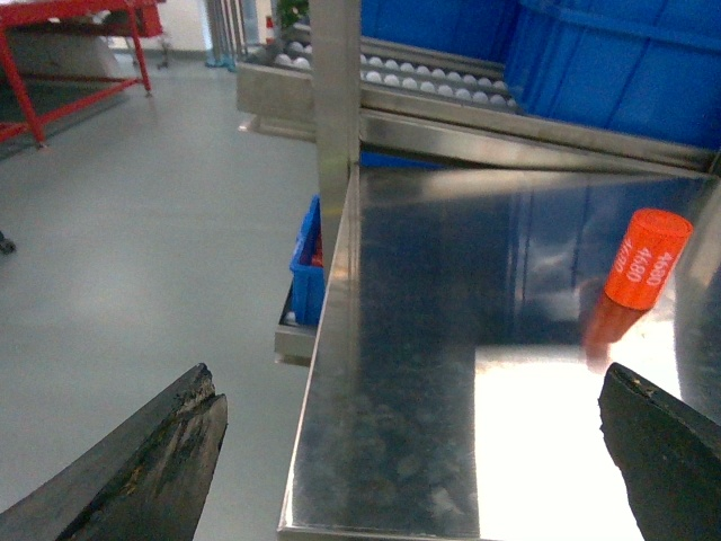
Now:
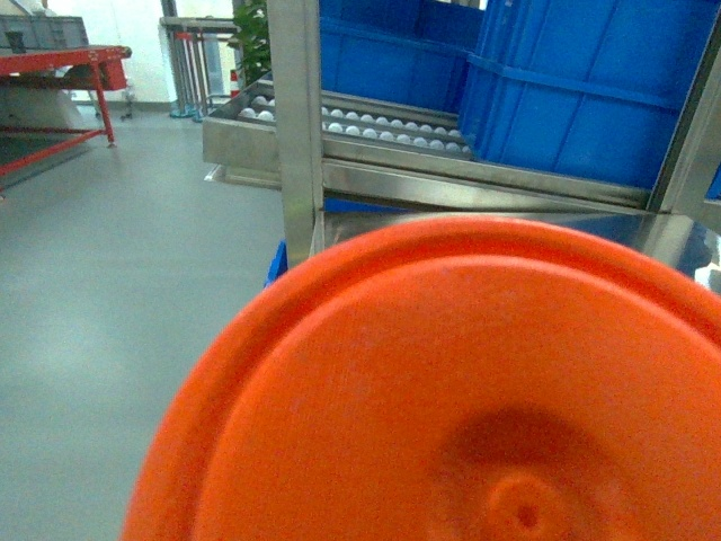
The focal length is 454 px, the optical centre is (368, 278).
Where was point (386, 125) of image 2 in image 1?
[427, 75]
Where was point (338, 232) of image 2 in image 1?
[374, 189]
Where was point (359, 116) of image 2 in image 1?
[399, 65]
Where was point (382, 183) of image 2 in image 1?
[421, 137]
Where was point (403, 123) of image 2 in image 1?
[446, 73]
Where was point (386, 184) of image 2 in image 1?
[426, 138]
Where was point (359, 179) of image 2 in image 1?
[398, 132]
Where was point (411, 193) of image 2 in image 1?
[452, 148]
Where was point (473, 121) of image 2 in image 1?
[522, 71]
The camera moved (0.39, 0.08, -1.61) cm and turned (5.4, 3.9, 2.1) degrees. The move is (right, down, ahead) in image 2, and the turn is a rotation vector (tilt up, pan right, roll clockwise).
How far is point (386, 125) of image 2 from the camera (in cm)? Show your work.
In image 1: (427, 75)
Lens distortion: small
Without the rotation = (427, 75) rotated by (-5.4, -3.9, -2.1) degrees = (388, 124)
Disparity in x = 388 - 386 = 2 px, too small to triangulate
Depth ≈ 106.9 cm
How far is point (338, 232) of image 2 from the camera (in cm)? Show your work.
In image 1: (374, 189)
Lens distortion: small
Without the rotation = (374, 189) rotated by (-5.4, -3.9, -2.1) degrees = (341, 233)
Disparity in x = 341 - 338 = 3 px, too small to triangulate
Depth ≈ 65.9 cm
